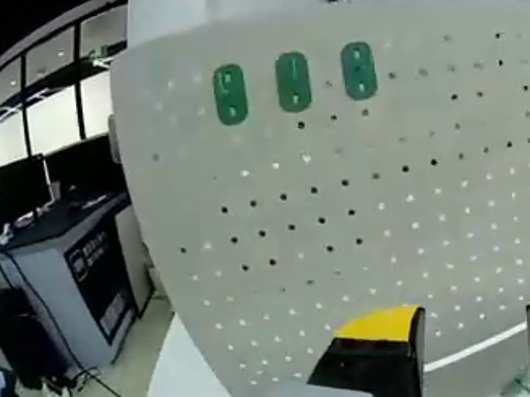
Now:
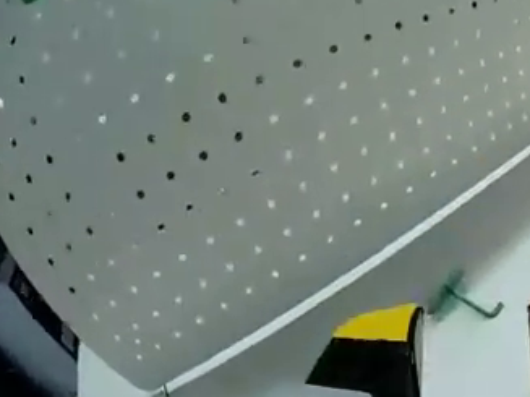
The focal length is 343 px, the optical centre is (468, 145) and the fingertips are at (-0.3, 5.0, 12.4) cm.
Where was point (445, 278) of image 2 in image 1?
[514, 374]
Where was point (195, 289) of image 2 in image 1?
[295, 336]
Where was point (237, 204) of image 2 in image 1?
[347, 287]
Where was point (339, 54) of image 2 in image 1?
[443, 196]
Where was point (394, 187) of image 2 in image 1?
[468, 295]
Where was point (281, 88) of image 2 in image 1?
[396, 212]
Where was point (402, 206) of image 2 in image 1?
[471, 309]
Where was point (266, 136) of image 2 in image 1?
[379, 244]
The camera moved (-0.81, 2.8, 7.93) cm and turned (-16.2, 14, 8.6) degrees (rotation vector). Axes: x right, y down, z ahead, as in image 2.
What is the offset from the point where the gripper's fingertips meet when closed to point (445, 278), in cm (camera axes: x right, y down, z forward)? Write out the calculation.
Match in image 1: (514, 374)
Lens distortion: too large to triangulate
Depth by eye ≈ 23.6 cm
Right of the camera ≈ -1.7 cm
Down from the camera ≈ 9.6 cm
From the fingertips = (right, down, depth) − fingertips = (-1.7, 9.6, 23.6) − (-0.3, 5.0, 12.4) = (-1.4, 4.6, 11.2) cm
Between the fingers? no
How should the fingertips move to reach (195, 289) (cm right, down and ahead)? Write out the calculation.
Match in image 1: (295, 336)
Lens distortion: too large to triangulate
Depth by eye ≈ 16.5 cm
Right of the camera ≈ -19.0 cm
Down from the camera ≈ 10.0 cm
From the fingertips = (right, down, depth) − fingertips = (-19.0, 10.0, 16.5) − (-0.3, 5.0, 12.4) = (-18.7, 5.0, 4.1) cm
Between the fingers? no
